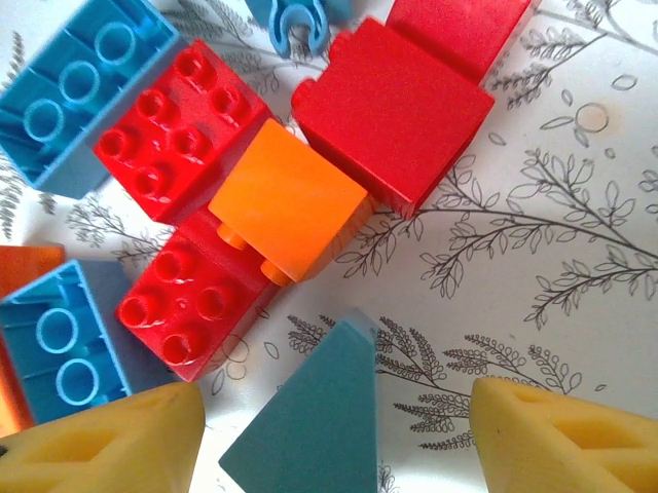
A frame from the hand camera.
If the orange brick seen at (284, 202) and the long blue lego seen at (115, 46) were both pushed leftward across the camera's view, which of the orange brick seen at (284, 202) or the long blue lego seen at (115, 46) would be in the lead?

the long blue lego

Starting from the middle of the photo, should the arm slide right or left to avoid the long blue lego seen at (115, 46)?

right

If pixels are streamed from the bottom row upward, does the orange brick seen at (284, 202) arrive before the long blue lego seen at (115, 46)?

yes

